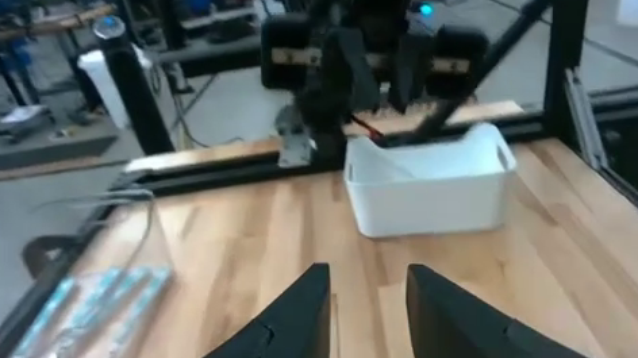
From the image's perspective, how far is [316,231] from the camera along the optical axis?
576 mm

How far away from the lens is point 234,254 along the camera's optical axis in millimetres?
561

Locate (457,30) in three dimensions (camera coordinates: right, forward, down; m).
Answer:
(0.114, 0.365, -0.122)

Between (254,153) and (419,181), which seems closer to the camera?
(419,181)

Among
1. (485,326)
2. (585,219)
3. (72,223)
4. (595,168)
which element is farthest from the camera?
(72,223)

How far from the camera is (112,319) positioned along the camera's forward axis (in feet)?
1.587

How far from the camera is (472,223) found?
1.678 feet

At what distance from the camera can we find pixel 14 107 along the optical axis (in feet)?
14.090

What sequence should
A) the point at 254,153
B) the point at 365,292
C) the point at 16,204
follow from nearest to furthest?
the point at 365,292
the point at 254,153
the point at 16,204

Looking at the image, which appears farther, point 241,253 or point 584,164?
point 584,164

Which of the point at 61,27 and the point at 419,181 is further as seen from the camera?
the point at 61,27

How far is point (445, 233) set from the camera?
0.523 metres

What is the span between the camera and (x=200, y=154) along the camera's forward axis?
0.852m

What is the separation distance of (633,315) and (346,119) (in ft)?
1.542

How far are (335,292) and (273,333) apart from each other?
0.415 meters

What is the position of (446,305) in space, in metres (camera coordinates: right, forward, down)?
(0.023, 0.079, 0.023)

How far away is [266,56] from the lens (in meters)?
0.360

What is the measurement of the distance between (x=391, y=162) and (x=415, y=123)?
21.2 cm

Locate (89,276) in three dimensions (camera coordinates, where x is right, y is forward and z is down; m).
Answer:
(-0.297, 0.566, 0.127)

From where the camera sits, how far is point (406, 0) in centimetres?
36.1

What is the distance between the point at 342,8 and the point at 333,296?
28.4 centimetres

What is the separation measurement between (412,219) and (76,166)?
10.962 feet

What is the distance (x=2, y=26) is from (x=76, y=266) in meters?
4.214
